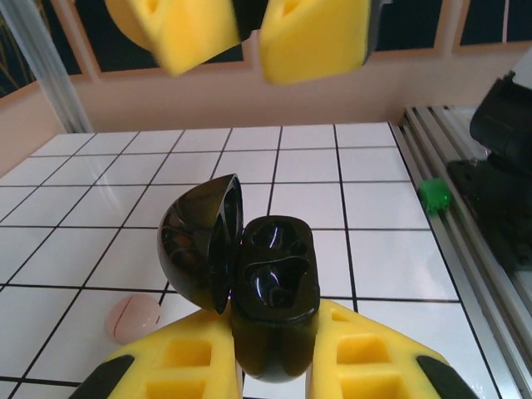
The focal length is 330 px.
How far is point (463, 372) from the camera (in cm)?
26.3
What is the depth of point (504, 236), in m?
0.36
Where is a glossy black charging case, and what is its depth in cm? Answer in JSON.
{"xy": [263, 266], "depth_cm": 8.0}
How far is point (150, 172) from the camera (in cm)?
55.4
